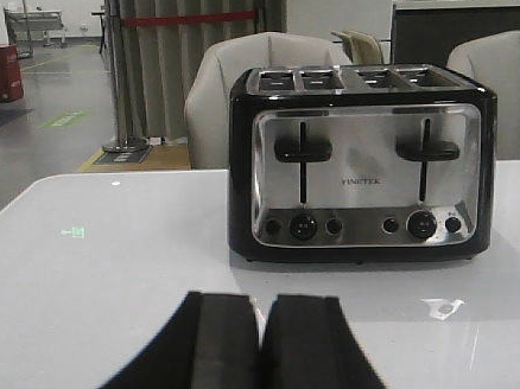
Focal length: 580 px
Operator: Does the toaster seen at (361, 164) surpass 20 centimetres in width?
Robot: Yes.
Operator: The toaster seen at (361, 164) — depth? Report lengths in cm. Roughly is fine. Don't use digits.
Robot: Fifty-six centimetres.
